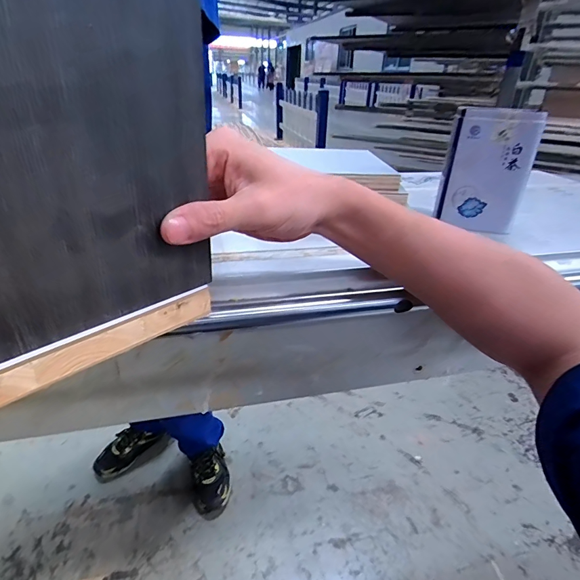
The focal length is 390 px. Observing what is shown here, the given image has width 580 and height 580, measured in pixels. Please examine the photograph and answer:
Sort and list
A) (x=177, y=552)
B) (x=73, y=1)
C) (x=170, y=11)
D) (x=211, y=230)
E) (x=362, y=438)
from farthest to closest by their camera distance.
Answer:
1. (x=362, y=438)
2. (x=177, y=552)
3. (x=211, y=230)
4. (x=170, y=11)
5. (x=73, y=1)

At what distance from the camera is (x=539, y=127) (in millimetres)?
381

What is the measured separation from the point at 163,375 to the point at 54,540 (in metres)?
0.900

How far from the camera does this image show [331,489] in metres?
1.077

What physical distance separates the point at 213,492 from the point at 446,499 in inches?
24.45

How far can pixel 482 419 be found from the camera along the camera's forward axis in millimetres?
1278

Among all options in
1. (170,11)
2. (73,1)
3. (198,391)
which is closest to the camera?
(73,1)

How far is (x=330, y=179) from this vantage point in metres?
0.276

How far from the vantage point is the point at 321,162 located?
0.587 meters

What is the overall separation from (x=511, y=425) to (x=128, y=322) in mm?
1352

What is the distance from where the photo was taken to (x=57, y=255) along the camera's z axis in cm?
18.9

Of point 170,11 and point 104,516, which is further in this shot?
point 104,516

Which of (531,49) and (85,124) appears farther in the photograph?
(531,49)

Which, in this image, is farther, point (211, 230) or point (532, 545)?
point (532, 545)

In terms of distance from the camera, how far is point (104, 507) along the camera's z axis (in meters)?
1.014

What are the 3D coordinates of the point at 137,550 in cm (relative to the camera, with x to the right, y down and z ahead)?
(-36.3, 62.2, 93.3)

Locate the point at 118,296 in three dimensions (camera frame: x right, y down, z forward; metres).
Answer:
(-0.098, 0.004, 0.222)

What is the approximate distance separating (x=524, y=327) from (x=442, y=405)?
1142 millimetres

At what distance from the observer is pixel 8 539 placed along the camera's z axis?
3.073 ft

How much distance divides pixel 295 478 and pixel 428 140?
5.654 ft

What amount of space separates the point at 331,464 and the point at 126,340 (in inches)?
40.99

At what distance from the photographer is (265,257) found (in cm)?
37.0

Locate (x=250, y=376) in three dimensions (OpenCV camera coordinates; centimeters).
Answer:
(-3.9, 8.6, 38.8)
